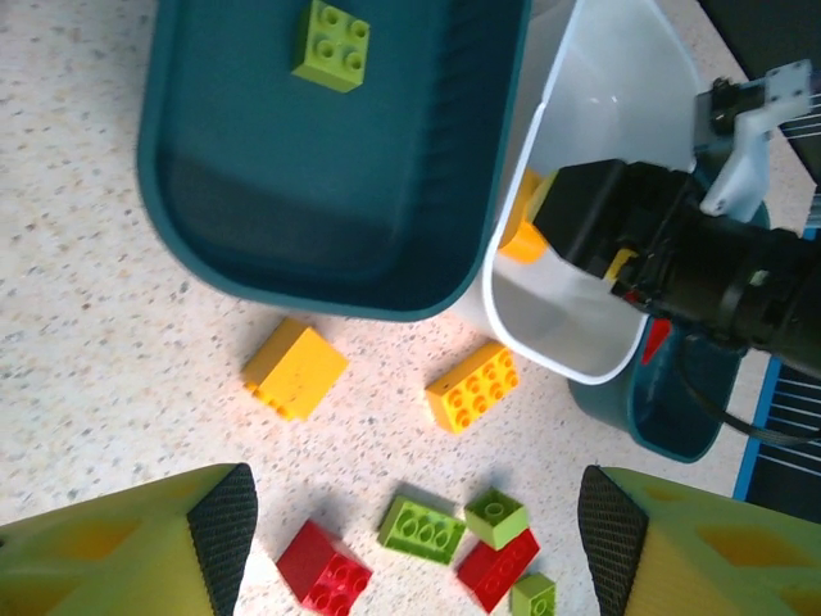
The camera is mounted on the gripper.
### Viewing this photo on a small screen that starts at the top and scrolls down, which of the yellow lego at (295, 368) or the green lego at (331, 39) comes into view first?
the green lego

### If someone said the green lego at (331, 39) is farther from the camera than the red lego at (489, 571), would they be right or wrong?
wrong

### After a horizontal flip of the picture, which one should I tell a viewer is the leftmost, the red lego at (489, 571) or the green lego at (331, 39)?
the red lego

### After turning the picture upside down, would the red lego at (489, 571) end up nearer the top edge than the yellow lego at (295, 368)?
yes

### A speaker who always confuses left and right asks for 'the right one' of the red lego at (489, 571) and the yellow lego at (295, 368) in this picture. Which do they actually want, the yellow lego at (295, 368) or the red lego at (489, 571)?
the yellow lego

